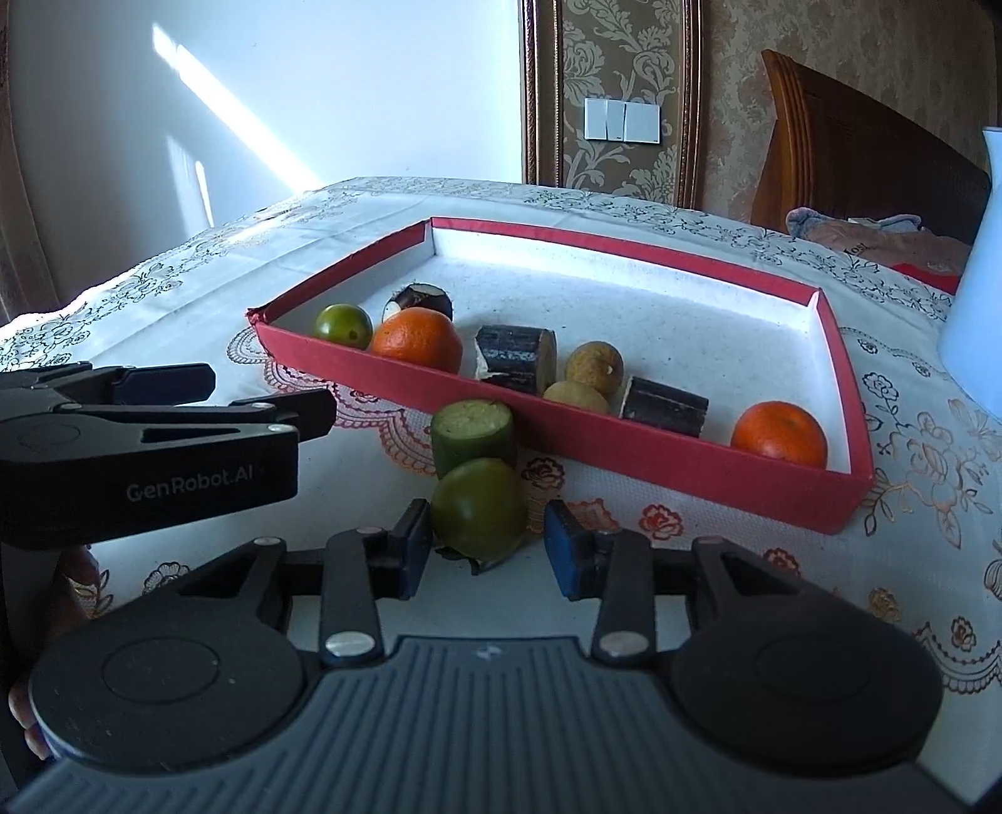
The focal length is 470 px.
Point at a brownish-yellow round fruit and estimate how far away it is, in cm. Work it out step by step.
Location: (575, 394)
Edge pixels: (549, 387), (607, 402)
Span in pixels = √((607 − 549)² + (402 − 387)²) = 60 px
Real span ≈ 2.5 cm
Depth = focal length × real span ÷ span in pixels = 470 × 2.5 ÷ 60 = 19.6 cm
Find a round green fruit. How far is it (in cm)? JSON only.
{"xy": [478, 504], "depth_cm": 14.1}
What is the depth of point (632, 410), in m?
0.173
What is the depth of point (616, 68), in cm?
75.3
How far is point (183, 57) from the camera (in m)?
0.620
